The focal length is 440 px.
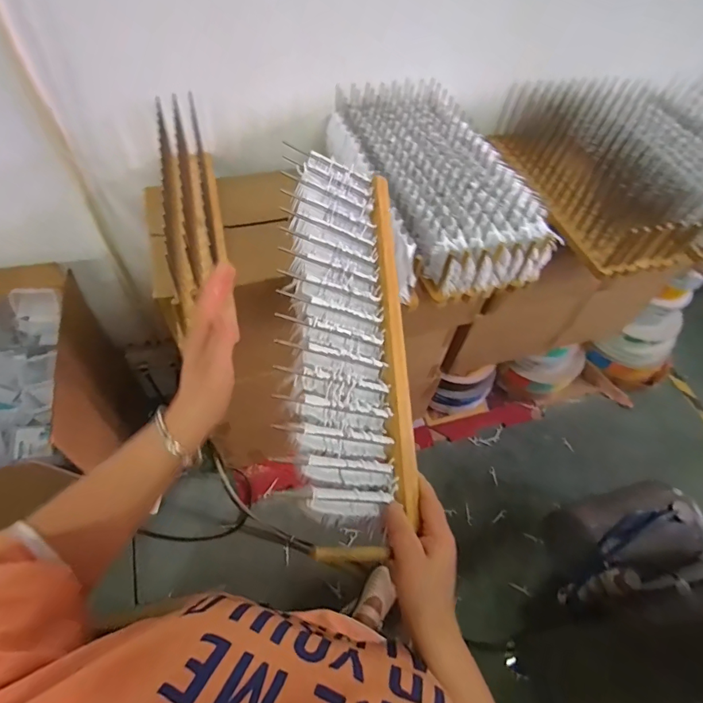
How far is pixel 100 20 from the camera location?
71.8cm

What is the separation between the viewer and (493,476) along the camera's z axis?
4.854ft

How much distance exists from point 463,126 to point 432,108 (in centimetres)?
7.8

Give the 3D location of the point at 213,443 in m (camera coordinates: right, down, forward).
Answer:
(-0.401, 0.267, 1.273)

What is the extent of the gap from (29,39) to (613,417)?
1967 millimetres

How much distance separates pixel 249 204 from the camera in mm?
915

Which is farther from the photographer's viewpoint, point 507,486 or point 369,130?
point 507,486

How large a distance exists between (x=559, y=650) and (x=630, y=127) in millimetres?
1249

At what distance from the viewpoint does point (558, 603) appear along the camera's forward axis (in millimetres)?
1123

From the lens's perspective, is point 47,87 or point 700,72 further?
point 700,72

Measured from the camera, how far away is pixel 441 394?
1.558 meters

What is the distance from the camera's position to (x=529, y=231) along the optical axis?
0.725 metres

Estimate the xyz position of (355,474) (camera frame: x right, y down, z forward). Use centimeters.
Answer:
(0.4, 11.9, 42.1)

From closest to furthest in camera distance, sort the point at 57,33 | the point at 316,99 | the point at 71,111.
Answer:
the point at 57,33 < the point at 71,111 < the point at 316,99

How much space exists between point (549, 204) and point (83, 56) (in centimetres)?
92.4

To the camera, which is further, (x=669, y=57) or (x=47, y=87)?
(x=669, y=57)

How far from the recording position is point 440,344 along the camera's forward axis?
1.195m

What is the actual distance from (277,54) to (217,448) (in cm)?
101.3

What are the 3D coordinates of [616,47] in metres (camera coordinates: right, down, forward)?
(0.833, -0.954, 1.372)

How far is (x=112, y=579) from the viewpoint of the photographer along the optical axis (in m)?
1.230

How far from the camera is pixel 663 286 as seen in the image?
1.366 m

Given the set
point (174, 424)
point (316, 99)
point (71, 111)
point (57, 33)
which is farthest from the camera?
point (316, 99)

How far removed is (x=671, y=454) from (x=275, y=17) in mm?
1858
